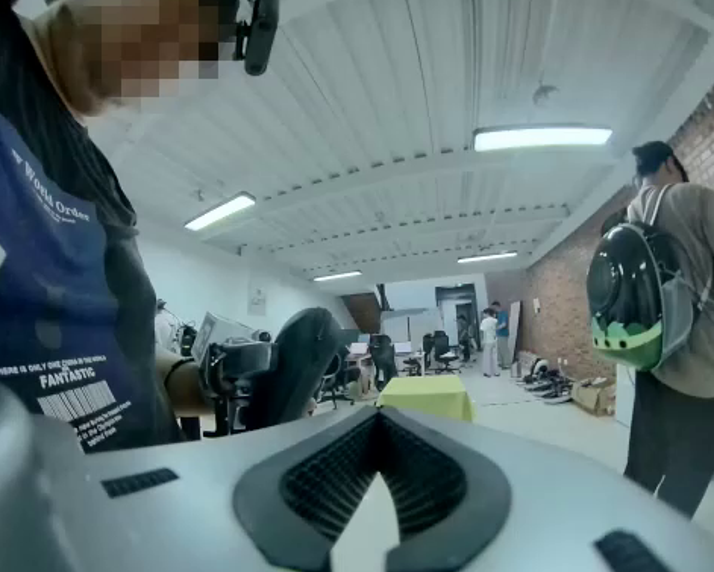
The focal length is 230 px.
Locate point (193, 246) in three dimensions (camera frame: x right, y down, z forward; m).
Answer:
(-2.658, -0.648, 3.325)

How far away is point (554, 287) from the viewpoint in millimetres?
3369

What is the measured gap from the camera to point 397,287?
6.672 metres

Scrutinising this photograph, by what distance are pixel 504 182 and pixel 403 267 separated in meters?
3.270

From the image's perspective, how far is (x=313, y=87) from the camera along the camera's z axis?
1417mm

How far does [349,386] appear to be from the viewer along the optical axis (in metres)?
4.111

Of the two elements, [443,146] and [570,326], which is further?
[570,326]

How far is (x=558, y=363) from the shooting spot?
10.388 ft

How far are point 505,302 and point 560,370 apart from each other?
8.209 ft

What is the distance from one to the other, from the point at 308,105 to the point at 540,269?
4943 millimetres

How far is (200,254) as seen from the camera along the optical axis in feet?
11.297

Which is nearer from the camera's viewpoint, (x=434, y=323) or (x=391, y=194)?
(x=391, y=194)

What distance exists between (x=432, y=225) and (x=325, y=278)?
2757mm

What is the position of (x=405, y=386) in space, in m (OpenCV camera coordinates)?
(0.387, 0.816, 1.735)

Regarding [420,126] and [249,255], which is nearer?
[420,126]

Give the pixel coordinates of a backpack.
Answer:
(655,310)

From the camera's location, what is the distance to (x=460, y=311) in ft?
19.227

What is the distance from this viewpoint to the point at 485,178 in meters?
2.419
